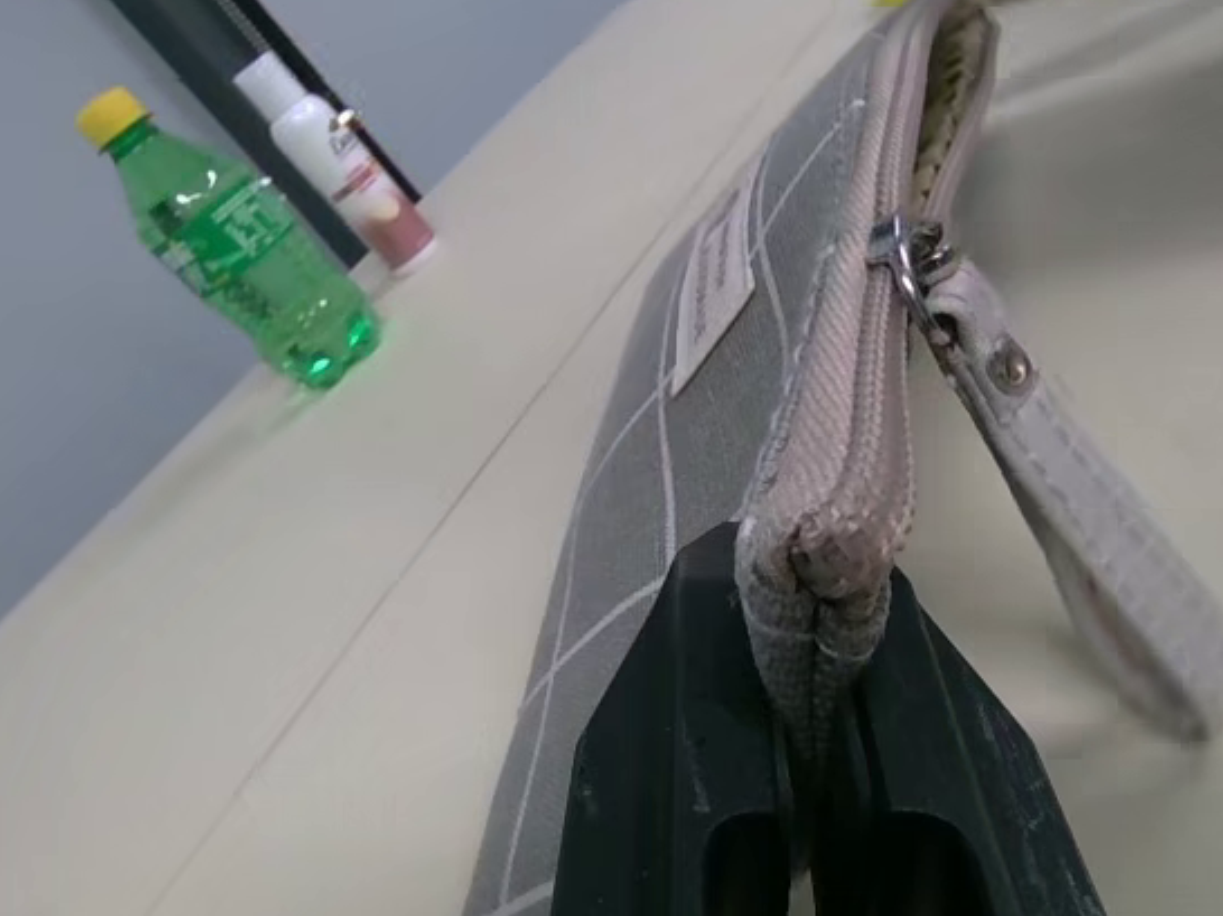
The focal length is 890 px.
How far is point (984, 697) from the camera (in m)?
0.07
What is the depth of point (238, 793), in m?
0.24
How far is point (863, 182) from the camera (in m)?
0.11
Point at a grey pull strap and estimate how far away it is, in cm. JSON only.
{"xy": [1147, 617], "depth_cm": 10.3}
